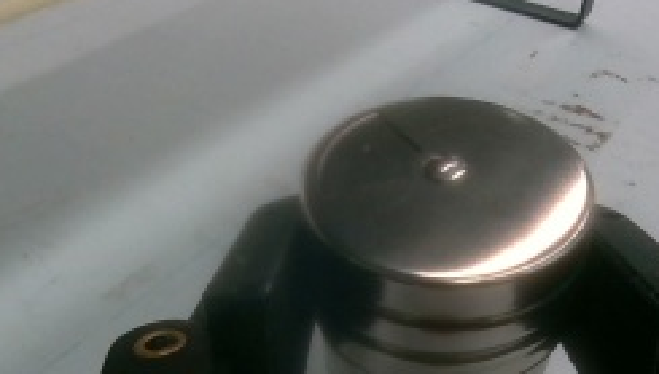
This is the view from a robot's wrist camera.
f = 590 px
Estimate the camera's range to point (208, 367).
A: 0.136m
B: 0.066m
B: 0.066m
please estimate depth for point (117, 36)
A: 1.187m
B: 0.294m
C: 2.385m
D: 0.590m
B: 0.294m
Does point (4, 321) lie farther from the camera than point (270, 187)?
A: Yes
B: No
B: No
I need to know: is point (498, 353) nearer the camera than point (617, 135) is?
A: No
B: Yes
B: Yes
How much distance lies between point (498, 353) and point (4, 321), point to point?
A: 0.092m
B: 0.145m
B: 0.145m
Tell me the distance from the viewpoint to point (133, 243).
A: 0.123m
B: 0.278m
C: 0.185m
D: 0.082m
C: 0.185m
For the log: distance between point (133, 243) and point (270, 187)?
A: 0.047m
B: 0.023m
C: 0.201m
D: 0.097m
A: 0.047m
